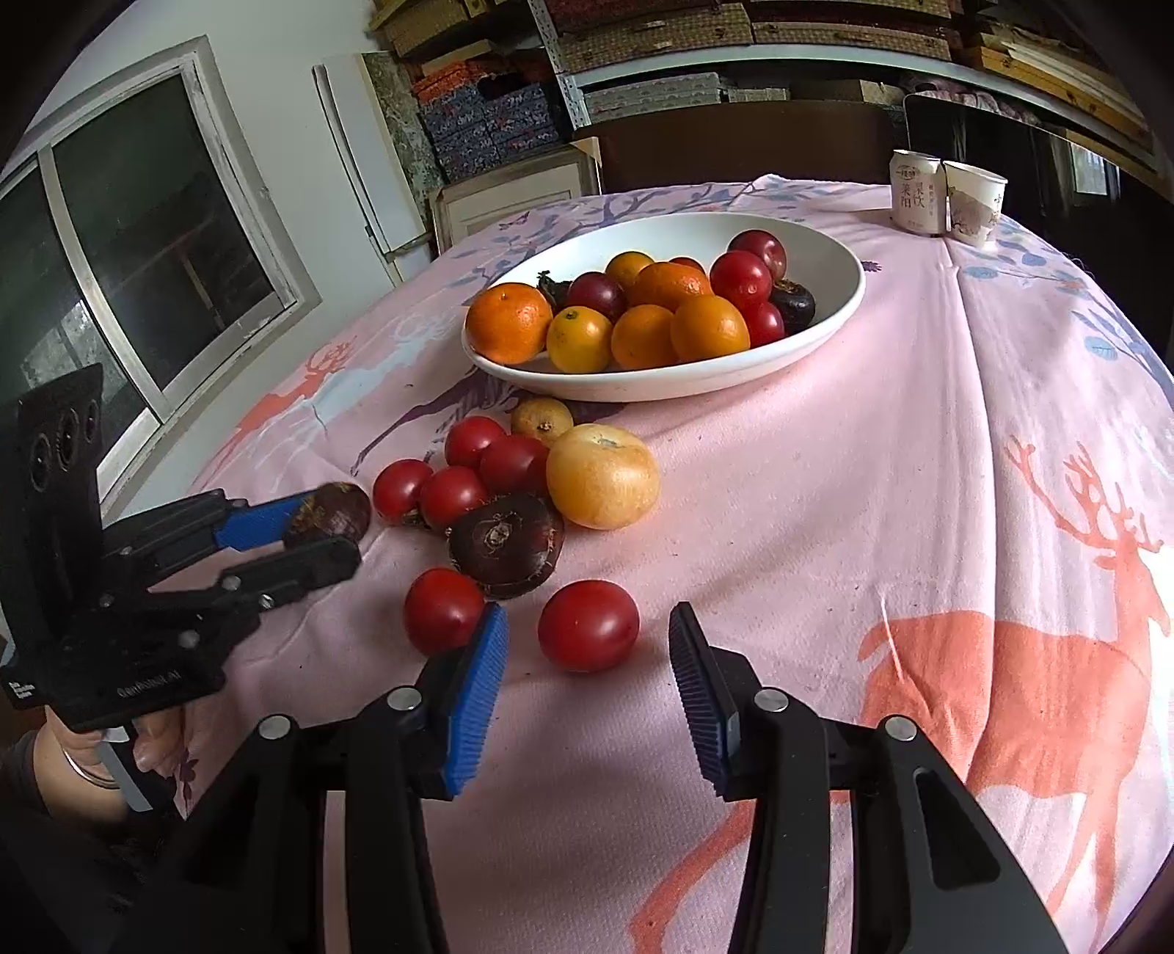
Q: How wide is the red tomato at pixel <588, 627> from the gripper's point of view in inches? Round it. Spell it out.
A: one inch
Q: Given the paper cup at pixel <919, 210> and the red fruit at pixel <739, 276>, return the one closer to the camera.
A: the red fruit
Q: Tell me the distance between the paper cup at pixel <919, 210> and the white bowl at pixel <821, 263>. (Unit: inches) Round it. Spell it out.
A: nine inches
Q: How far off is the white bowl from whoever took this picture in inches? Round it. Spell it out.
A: ten inches
